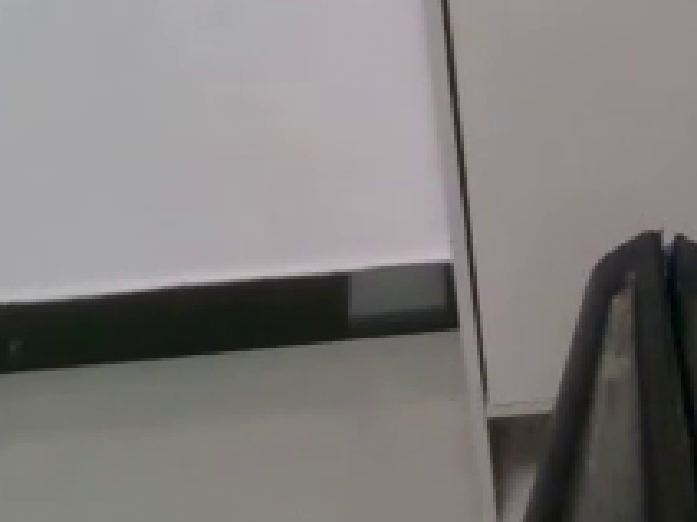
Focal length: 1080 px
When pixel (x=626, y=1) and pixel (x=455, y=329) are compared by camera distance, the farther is pixel (x=455, y=329).
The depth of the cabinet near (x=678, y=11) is 428 mm.
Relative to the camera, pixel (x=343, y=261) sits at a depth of 752 mm.
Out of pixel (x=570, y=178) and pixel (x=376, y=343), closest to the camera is pixel (x=570, y=178).
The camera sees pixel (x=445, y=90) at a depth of 450 mm.
